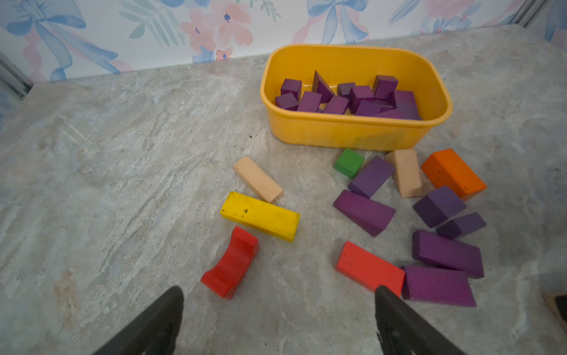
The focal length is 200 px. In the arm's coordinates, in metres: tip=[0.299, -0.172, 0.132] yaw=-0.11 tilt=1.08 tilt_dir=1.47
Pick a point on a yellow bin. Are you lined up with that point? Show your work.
Yellow bin: pixel (355, 132)
Going straight down, the gripper lands at: (281, 310)
Offset right in the image ≈ 0.097 m
Offset up in the image ≈ 0.180 m
Image right, in the arm's axes = (cos(yaw), sin(yaw)) = (cos(-0.11), sin(-0.11)) = (0.994, -0.110)
Image up, in the arm's axes = (-sin(yaw), cos(yaw)) = (0.110, 0.994)
Move = offset right * image right + offset up * image up = 0.097 * (0.994, -0.110) + 0.180 * (0.110, 0.994) = (0.116, 0.168) m
Goal = tip + move = (0.299, -0.172) + (0.116, 0.168) = (0.415, -0.004) m
Length of the move = sqrt(0.116^2 + 0.168^2) = 0.204 m
Lined up (within 0.02 m)? 0.204 >= 0.02, so no
